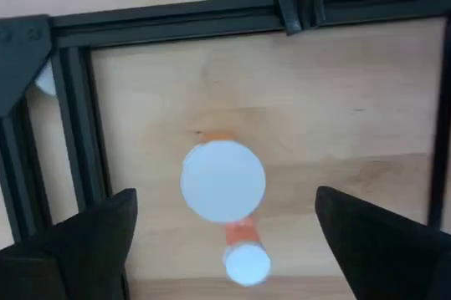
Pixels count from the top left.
Question: Quick one: fingertip distance to the white round cap at (222, 176)?
Answer: 3.1 centimeters

